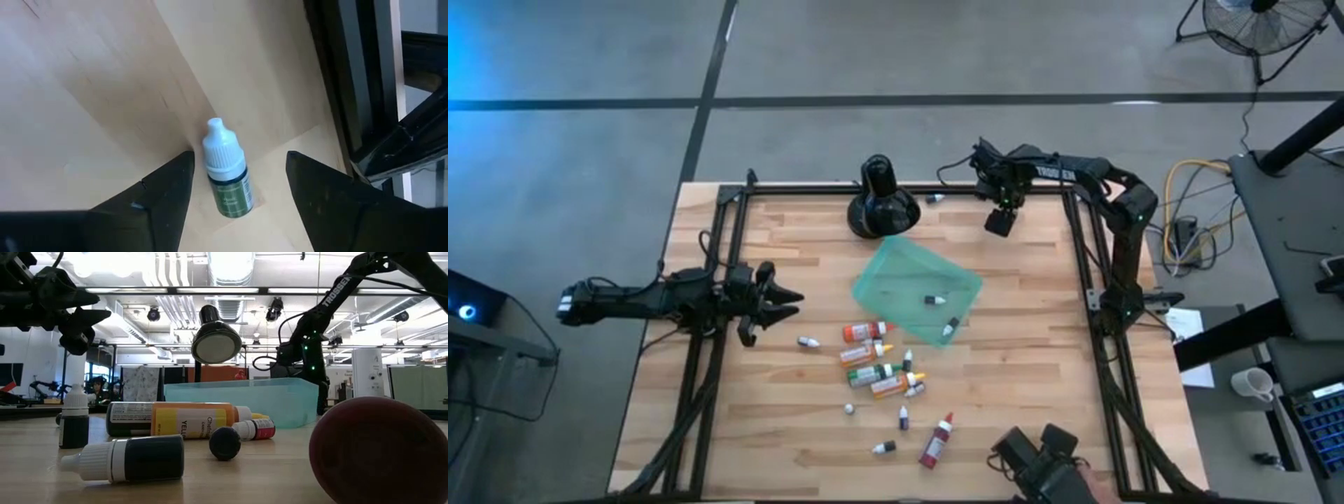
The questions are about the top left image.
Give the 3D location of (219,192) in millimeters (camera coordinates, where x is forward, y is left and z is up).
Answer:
(107, 2, -31)

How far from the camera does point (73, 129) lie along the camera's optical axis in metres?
0.089

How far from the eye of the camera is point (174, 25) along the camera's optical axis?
0.269ft

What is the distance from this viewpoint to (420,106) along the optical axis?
0.100 metres

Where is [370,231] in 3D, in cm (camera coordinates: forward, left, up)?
(5.8, -3.8, -2.7)

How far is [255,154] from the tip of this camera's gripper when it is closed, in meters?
0.009

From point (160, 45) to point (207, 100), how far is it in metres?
0.029

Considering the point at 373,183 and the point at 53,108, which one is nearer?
the point at 53,108

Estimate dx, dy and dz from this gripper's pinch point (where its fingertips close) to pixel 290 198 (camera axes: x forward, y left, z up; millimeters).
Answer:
(27, -30, -25)

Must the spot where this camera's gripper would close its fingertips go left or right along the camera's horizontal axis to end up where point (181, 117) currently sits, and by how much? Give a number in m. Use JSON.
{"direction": "left", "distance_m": 0.029}

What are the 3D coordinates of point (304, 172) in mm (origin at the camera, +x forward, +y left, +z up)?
(94, -33, -19)

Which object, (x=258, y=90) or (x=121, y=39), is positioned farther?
(x=258, y=90)

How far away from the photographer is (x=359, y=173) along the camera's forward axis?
0.352ft

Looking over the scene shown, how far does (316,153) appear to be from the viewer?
0.125m

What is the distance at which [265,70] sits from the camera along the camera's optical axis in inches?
3.85

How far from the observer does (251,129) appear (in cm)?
10.8

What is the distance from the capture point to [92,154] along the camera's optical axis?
3.75 inches

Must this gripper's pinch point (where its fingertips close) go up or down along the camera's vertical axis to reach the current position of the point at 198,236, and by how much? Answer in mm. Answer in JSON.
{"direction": "down", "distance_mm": 45}

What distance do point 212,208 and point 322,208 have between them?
0.062m

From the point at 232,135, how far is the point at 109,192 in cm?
6.3

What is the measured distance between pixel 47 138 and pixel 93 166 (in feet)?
0.066

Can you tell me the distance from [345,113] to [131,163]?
0.331ft

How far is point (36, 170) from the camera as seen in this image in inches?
3.64
